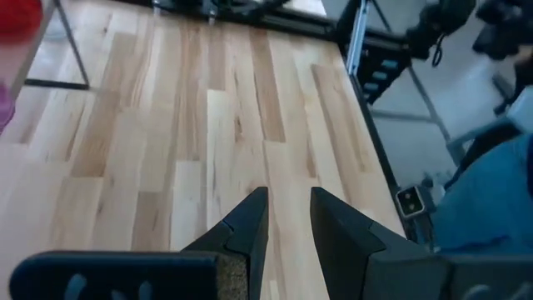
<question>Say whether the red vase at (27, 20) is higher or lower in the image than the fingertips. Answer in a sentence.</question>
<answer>In the image, the red vase at (27, 20) appears higher than the fingertips.</answer>
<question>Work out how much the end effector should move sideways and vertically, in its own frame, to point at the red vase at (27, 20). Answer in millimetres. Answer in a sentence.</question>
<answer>The in-plane displacement from the gripper axis to the red vase at (27, 20) amounts to 230 millimetres to the left and 85 millimetres up.</answer>
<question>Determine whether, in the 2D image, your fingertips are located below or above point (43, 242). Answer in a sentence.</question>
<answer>In the 2D image, the fingertips are above point (43, 242).</answer>
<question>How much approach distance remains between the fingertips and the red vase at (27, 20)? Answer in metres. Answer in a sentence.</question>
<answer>The along-axis distance from the fingertips to the red vase at (27, 20) works out to 0.17 metres.</answer>
